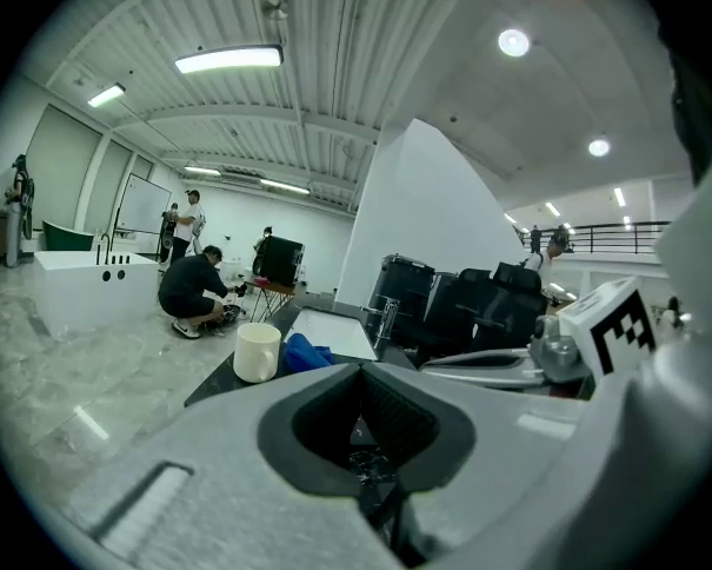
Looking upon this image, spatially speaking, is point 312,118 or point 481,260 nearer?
point 312,118

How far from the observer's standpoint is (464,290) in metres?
1.64

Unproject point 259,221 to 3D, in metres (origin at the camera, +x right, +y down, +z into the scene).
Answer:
(-2.760, -1.781, 4.561)

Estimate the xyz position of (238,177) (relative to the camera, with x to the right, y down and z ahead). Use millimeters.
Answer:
(-3212, -2894, 3863)

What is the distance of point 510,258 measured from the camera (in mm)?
2927

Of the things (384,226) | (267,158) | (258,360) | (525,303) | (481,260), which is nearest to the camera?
(258,360)

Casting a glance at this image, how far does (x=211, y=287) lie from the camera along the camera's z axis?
5.412 ft

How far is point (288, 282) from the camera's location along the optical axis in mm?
1895

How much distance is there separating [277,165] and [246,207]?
189.2cm

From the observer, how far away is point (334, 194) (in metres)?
4.32

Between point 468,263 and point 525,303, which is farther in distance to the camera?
point 468,263

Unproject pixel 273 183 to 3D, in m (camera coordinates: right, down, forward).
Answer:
(-1.942, -2.371, 3.605)

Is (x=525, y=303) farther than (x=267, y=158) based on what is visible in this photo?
No

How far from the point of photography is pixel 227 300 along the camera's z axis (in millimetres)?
2830

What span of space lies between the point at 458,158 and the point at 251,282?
3.84 m

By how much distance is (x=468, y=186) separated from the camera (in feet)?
8.42

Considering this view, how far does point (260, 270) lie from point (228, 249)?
393.8cm

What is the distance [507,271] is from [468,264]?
164.1 centimetres

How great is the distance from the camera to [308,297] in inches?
44.32

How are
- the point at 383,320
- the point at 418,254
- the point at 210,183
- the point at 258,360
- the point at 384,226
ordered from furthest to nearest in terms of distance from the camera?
the point at 210,183 → the point at 418,254 → the point at 384,226 → the point at 383,320 → the point at 258,360

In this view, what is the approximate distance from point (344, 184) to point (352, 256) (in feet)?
8.95

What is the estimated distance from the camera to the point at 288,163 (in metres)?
3.27

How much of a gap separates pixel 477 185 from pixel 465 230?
1.16m
